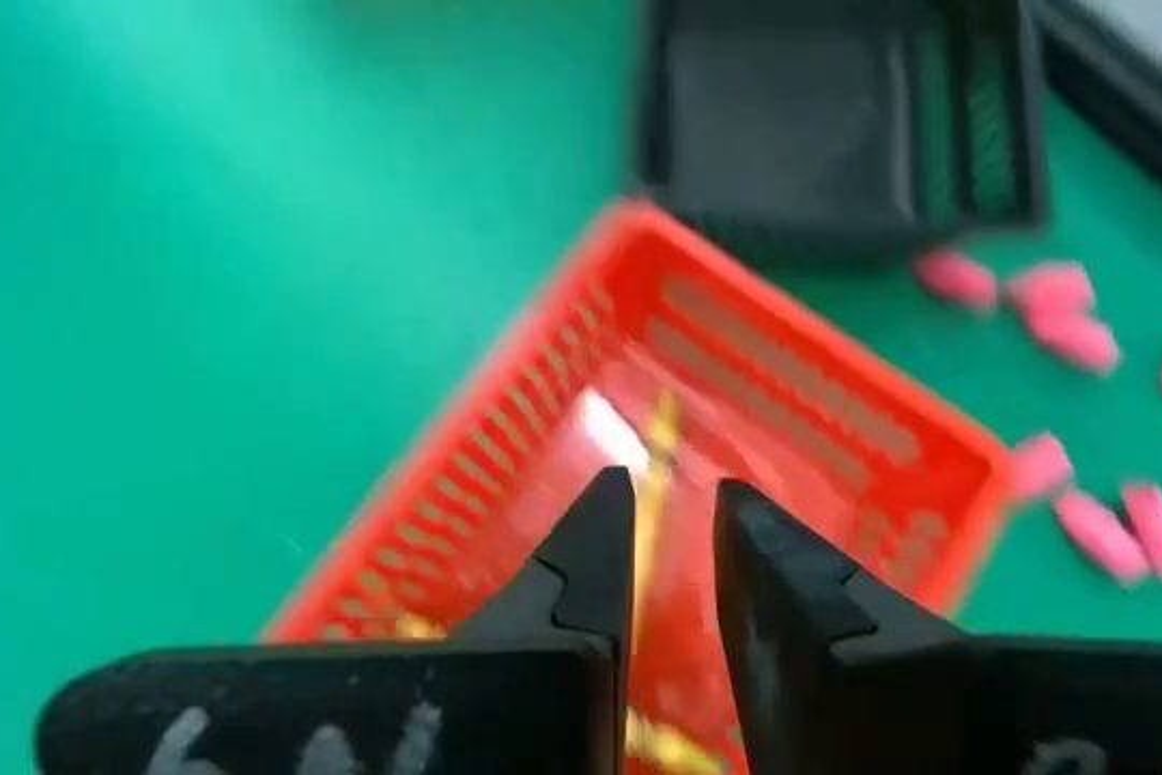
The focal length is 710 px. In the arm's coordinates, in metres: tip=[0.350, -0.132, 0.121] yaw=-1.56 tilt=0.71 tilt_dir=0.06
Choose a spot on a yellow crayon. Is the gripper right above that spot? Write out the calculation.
Yellow crayon: pixel (655, 440)
Going straight down, the gripper lands at: (656, 572)
Error right in the picture ≈ 0.000 m
Error up in the picture ≈ 0.038 m
Picture right, in the arm's axes = (cos(yaw), sin(yaw)) = (cos(-1.56), sin(-1.56)) = (0.011, -1.000)
Picture up, in the arm's axes = (-sin(yaw), cos(yaw)) = (1.000, 0.011)
Move = error right × picture right + error up × picture up = 0.000 × (0.011, -1.000) + 0.038 × (1.000, 0.011) = (0.038, 0.000) m
Goal = tip + move = (0.350, -0.132) + (0.038, 0.000) = (0.388, -0.132) m
Length of the move = √(0.038² + 0.000²) = 0.038 m
Lined up (within 0.02 m)? 0.038 ≥ 0.02, so no
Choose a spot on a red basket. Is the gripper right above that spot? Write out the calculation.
Red basket: pixel (840, 410)
Going straight down, the gripper lands at: (656, 572)
Error right in the picture ≈ 0.047 m
Error up in the picture ≈ 0.037 m
Picture right, in the arm's axes = (cos(yaw), sin(yaw)) = (cos(-1.56), sin(-1.56)) = (0.011, -1.000)
Picture up, in the arm's axes = (-sin(yaw), cos(yaw)) = (1.000, 0.011)
Move = error right × picture right + error up × picture up = 0.047 × (0.011, -1.000) + 0.037 × (1.000, 0.011) = (0.038, -0.047) m
Goal = tip + move = (0.350, -0.132) + (0.038, -0.047) = (0.388, -0.179) m
Length of the move = √(0.038² + (-0.047)²) = 0.060 m
Lined up (within 0.02 m)? 0.060 ≥ 0.02, so no
